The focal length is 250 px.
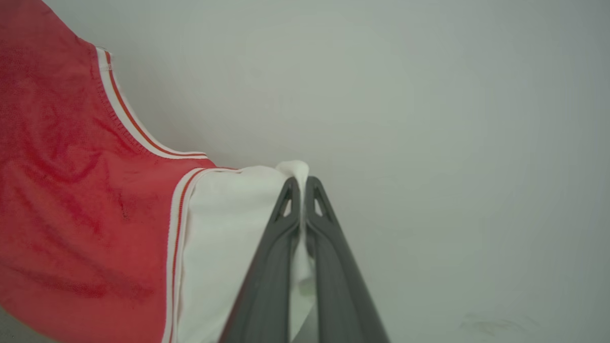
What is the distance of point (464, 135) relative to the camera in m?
0.277

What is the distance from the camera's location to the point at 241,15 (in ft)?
0.850

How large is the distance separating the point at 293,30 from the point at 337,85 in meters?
0.075

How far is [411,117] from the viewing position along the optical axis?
279mm

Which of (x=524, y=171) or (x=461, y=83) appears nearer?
(x=461, y=83)

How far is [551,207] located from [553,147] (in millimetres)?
83

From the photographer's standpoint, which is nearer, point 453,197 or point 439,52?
point 439,52

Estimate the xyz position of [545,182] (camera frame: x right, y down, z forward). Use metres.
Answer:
(0.283, 0.013, 0.284)

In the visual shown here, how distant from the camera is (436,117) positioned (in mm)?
273

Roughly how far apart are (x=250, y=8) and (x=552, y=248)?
47.2 centimetres

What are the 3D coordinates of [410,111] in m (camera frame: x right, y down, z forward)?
(0.118, -0.067, 0.276)

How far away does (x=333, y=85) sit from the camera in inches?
10.89

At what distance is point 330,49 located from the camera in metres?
0.260

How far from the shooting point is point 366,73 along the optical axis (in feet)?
0.870

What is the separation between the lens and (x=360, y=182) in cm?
32.4

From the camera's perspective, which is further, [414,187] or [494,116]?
[414,187]

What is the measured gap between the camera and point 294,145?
32.0 centimetres

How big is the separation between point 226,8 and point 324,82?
0.431ft

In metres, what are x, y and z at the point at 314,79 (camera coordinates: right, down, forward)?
(0.010, -0.104, 0.277)

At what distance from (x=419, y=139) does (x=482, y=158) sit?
0.077m

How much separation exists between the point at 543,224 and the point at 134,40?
560mm
